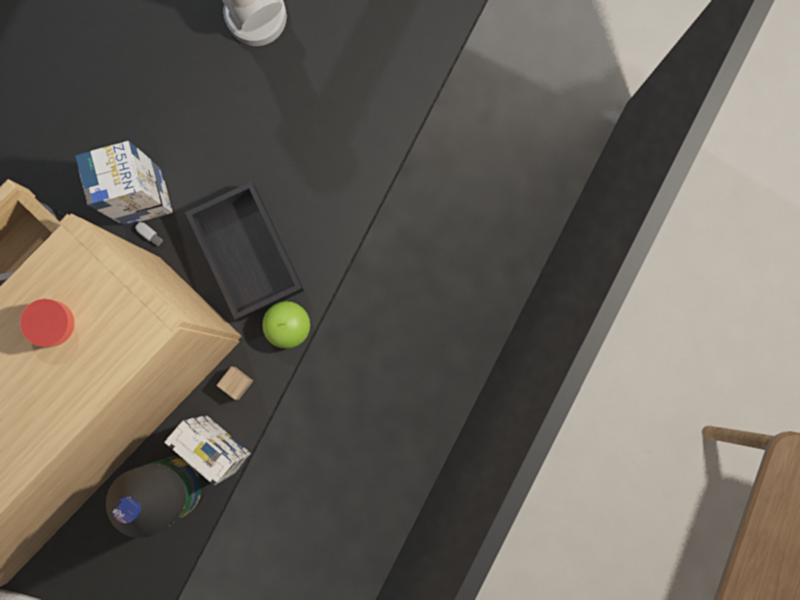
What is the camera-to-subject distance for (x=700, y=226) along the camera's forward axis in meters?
2.351

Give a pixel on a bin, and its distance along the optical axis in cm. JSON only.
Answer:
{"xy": [244, 251], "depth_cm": 169.0}

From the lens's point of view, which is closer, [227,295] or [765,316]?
[227,295]

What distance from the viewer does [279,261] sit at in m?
1.689

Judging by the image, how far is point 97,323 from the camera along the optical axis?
4.034 feet

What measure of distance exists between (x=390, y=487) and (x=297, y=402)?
260 mm

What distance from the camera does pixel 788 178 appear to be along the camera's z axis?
2.358m

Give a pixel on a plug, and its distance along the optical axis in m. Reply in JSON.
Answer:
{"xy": [148, 233], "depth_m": 1.683}

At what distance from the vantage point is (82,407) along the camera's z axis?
1223 millimetres

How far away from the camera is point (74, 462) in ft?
4.397

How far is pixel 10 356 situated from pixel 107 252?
155 mm

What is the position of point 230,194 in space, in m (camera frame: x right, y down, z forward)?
(-0.249, -0.155, 1.646)

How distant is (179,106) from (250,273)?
0.278 metres

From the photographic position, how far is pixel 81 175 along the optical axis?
149.5cm

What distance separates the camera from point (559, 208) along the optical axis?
7.722ft

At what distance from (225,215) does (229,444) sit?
347mm

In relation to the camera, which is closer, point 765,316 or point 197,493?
point 197,493

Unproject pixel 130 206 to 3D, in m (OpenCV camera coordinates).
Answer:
(-0.378, -0.131, 1.574)

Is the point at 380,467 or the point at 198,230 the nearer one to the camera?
the point at 198,230
